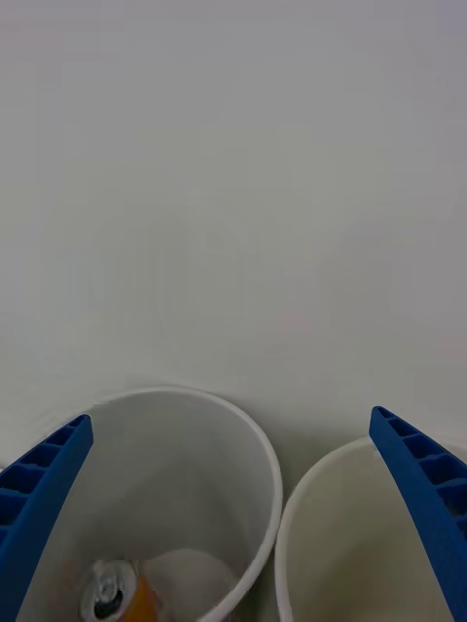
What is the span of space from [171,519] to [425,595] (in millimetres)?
258

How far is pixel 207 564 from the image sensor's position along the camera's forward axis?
1.400 feet

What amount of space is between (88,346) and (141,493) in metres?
0.162

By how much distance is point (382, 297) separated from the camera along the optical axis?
0.877 ft

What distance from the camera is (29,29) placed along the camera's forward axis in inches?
11.31

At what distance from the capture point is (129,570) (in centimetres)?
37.9

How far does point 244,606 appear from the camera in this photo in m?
0.251

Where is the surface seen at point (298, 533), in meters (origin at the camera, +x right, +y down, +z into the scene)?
(0.046, 0.149, 0.257)

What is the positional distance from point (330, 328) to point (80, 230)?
0.739 feet

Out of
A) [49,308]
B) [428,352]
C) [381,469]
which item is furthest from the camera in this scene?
[49,308]

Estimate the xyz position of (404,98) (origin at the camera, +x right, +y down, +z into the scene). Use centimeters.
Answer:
(10.5, -13.0, 22.7)

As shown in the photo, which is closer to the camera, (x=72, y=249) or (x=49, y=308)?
(x=72, y=249)

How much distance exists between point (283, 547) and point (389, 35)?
0.308 meters

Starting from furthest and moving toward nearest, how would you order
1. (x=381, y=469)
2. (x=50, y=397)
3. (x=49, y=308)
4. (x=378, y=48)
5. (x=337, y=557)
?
1. (x=50, y=397)
2. (x=49, y=308)
3. (x=337, y=557)
4. (x=381, y=469)
5. (x=378, y=48)

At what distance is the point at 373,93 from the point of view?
0.231 metres

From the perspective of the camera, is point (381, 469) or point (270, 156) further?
point (381, 469)

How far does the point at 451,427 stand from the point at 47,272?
0.367 meters

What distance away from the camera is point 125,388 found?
0.387 meters

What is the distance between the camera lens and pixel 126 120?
293mm

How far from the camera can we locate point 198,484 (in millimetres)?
392

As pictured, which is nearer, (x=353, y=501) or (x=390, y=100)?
(x=390, y=100)

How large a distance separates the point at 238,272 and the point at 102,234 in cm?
12.3

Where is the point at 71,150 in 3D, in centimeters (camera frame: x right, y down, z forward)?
(-13.2, -13.7, 31.6)
